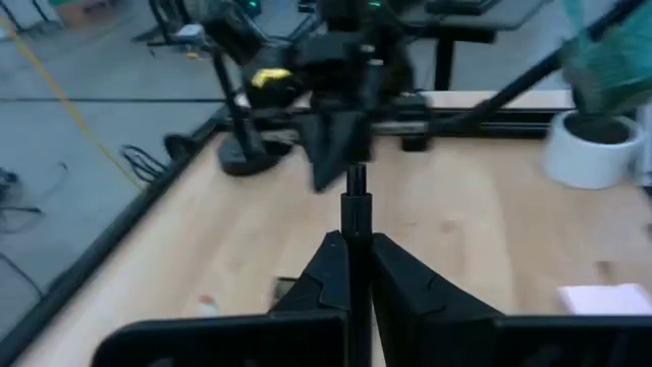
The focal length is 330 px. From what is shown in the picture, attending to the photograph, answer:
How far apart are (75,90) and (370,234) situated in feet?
14.465

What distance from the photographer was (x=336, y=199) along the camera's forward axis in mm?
512

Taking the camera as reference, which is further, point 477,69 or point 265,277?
point 477,69

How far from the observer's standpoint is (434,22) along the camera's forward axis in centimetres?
86.9

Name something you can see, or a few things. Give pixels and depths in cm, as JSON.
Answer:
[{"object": "thin dark pen", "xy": [354, 205], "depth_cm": 10.1}]

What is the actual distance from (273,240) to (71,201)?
2.157 metres

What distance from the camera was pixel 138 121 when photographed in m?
2.706

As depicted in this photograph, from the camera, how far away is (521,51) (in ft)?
8.705

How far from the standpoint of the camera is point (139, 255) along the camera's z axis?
18.89 inches

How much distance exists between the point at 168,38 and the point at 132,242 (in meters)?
4.239

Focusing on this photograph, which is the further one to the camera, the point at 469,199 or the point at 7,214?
the point at 7,214

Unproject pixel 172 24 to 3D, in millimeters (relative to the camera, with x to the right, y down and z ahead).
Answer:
(-1896, -1967, 3970)

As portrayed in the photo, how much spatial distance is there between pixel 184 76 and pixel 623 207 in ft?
11.817

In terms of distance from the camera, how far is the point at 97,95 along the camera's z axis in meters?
3.263

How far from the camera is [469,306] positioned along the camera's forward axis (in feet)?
0.197

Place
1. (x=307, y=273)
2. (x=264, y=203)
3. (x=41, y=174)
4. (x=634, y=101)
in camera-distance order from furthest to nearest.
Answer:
(x=41, y=174) > (x=264, y=203) > (x=634, y=101) > (x=307, y=273)

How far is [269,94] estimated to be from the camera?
1.164ft

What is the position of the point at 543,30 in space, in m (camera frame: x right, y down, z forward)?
(1.916, -1.401, 2.913)
